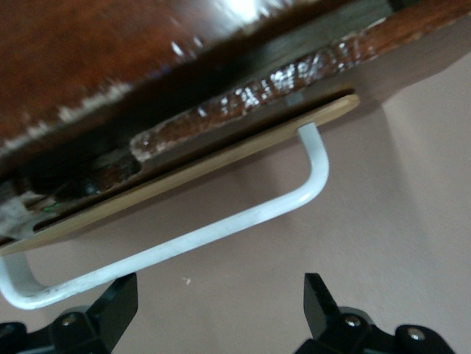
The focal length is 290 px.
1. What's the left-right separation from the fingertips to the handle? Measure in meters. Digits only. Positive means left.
0.092
